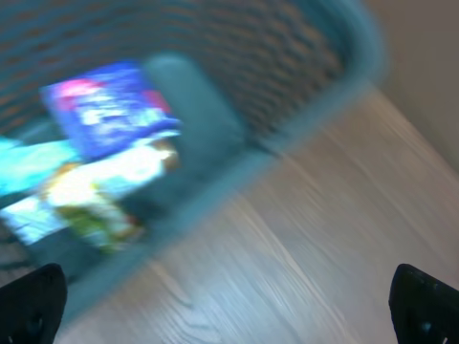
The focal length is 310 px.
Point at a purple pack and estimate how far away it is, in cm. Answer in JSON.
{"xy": [105, 104], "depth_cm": 40.4}
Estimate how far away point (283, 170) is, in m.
0.53
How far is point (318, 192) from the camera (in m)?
0.53
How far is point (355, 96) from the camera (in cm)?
25.3
